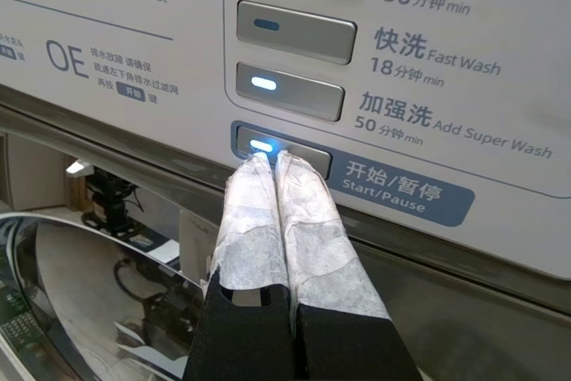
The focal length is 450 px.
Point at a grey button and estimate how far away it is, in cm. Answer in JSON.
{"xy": [309, 35], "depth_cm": 12.4}
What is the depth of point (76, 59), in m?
0.17
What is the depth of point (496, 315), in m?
0.16
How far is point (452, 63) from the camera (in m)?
0.11
